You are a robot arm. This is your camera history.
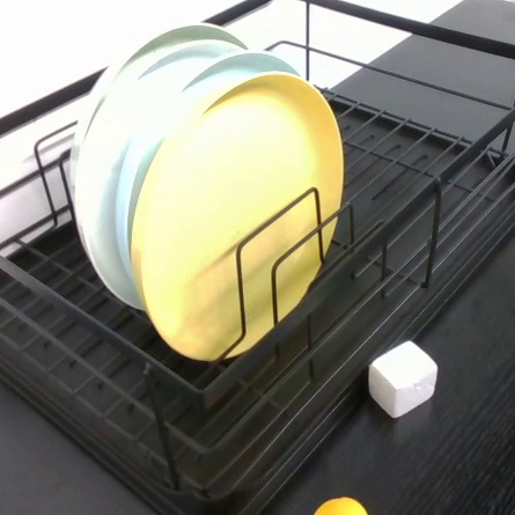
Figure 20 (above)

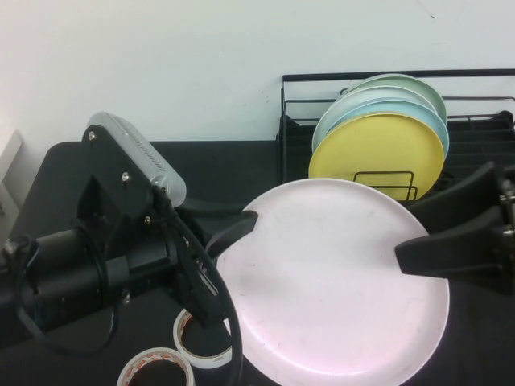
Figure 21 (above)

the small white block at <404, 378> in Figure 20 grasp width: 49 mm
